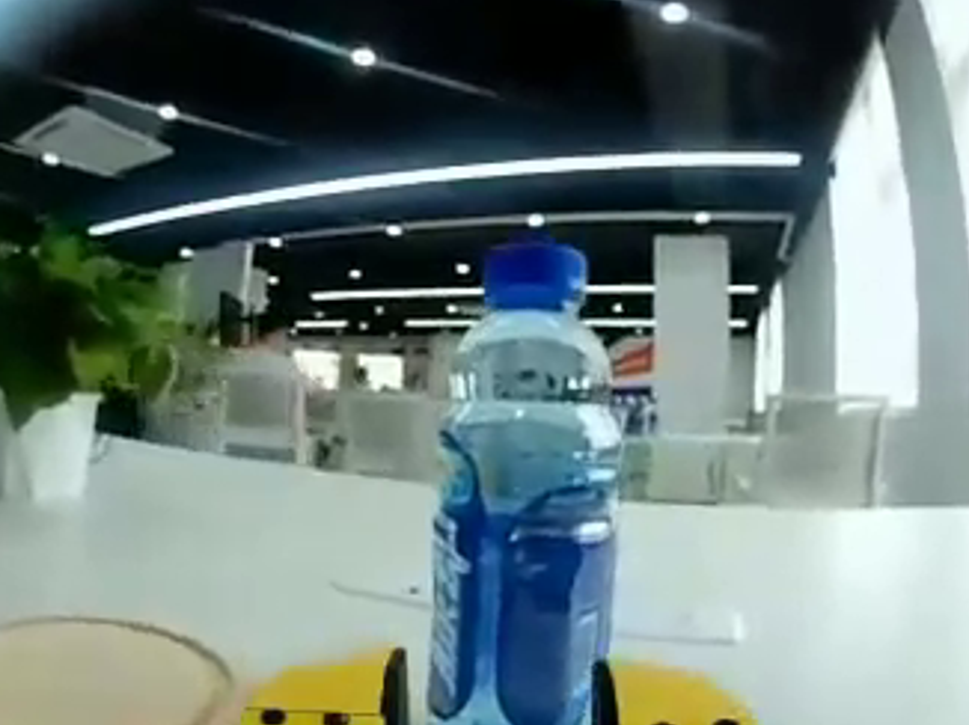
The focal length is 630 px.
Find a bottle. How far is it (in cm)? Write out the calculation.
Location: (515, 512)
Opposite edges: (439, 504), (614, 513)
Apparent size = sqrt((614 - 439)^2 + (513 - 504)^2) = 175 px
Physical size ≈ 6.2 cm
Depth = focal length * physical size / apparent size = 630 * 6.2 / 175 = 22.3 cm
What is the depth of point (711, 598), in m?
0.457
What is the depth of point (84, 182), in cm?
408.5
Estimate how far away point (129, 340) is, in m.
0.572
